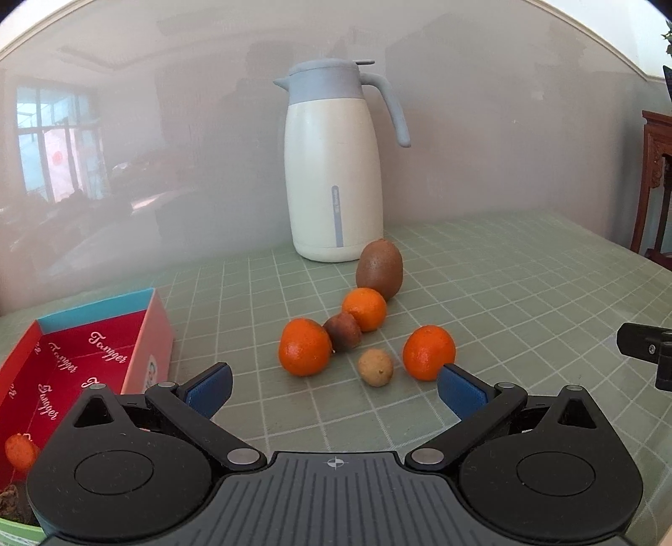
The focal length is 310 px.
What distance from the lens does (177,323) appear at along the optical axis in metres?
0.310

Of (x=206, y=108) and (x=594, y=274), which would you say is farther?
(x=206, y=108)

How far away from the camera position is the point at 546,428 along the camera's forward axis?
6.2cm

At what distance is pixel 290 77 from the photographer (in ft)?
1.067

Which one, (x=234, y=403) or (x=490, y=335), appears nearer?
(x=234, y=403)

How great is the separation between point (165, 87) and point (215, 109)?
9.3 centimetres

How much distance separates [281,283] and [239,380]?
0.527ft

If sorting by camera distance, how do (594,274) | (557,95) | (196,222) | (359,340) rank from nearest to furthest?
(359,340) → (594,274) → (196,222) → (557,95)

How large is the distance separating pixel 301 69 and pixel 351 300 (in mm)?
283

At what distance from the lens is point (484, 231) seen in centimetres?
47.3

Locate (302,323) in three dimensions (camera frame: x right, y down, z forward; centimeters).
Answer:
(-2.4, 2.4, 22.4)

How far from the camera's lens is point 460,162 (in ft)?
1.684

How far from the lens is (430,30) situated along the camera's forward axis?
391 millimetres

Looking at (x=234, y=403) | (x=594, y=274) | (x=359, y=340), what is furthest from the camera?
(x=594, y=274)

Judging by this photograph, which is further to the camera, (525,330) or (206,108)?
(206,108)

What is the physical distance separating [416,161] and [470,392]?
1.563 feet

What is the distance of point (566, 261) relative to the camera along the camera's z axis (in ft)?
1.179

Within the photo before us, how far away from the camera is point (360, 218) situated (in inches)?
15.12

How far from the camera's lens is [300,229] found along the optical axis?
1.320 ft

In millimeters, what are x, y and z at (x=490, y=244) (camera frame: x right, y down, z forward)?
(231, -68, 425)

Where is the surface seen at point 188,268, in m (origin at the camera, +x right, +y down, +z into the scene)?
(-0.221, -0.032, 0.437)

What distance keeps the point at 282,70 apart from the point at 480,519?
1.693 feet

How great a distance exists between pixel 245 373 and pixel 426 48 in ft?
1.841
